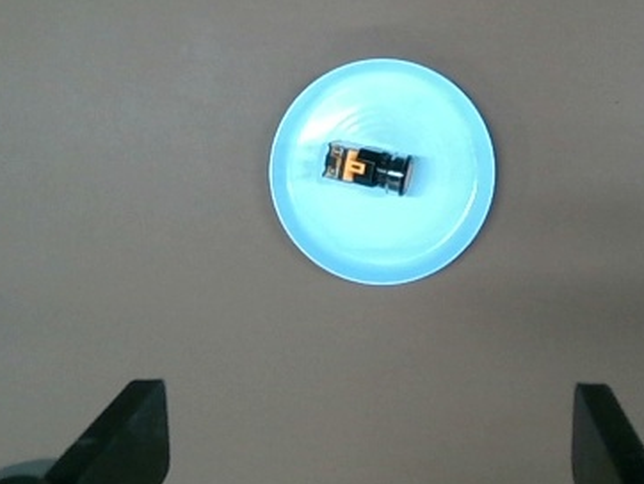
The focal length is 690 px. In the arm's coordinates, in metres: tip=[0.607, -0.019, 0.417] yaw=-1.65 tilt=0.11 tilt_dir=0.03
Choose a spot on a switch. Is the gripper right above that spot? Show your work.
Switch: pixel (370, 169)
Spot straight below the gripper: (408, 246)
Error right in the picture ≈ -0.028 m
Error up in the picture ≈ 0.065 m
Picture right, in the arm's axes = (cos(yaw), sin(yaw)) = (cos(-1.65), sin(-1.65)) = (-0.079, -0.997)
Picture up, in the arm's axes = (-sin(yaw), cos(yaw)) = (0.997, -0.079)
Move = error right × picture right + error up × picture up = -0.028 × (-0.079, -0.997) + 0.065 × (0.997, -0.079) = (0.067, 0.023) m
New position = tip + move = (0.607, -0.019) + (0.067, 0.023) = (0.674, 0.004) m
Length of the move = √(0.067² + 0.023²) = 0.071 m
Lined up (within 0.02 m)? 0.071 ≥ 0.02, so no
